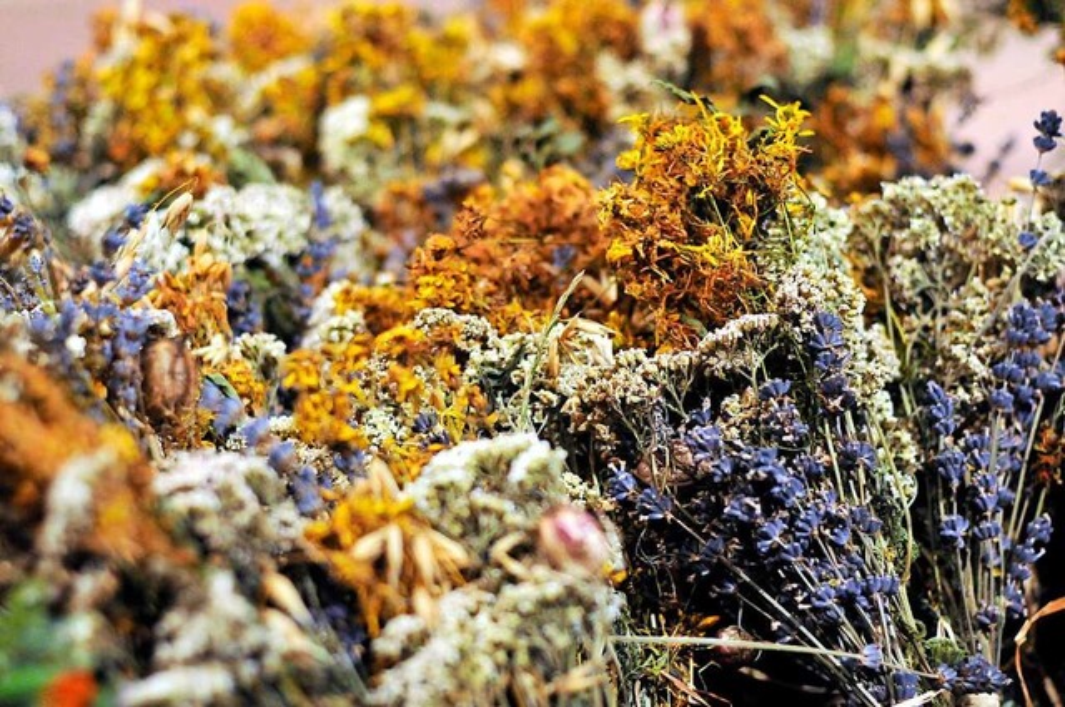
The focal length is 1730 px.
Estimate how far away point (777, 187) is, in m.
0.417
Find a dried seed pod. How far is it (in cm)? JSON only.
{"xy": [168, 380], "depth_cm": 39.6}
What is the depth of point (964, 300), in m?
0.461
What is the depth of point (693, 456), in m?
0.404
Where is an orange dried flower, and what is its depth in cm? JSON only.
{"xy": [698, 213], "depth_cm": 42.8}
